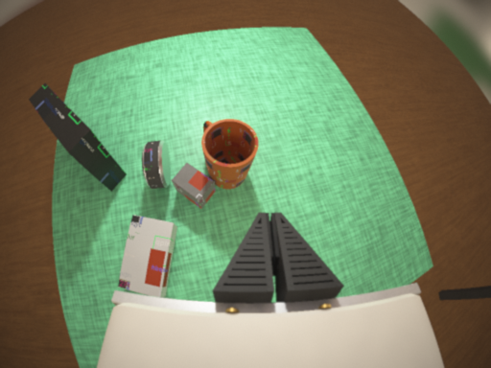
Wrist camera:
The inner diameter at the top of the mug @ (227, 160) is 7.8 cm.
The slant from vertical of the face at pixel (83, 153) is 0°.
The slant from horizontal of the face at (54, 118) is 0°.
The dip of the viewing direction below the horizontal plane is 68°.
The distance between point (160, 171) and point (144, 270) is 16.4 cm.
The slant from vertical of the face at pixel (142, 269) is 90°.
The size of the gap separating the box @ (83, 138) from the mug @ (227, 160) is 16.2 cm.
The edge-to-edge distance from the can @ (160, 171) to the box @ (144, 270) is 5.2 cm.
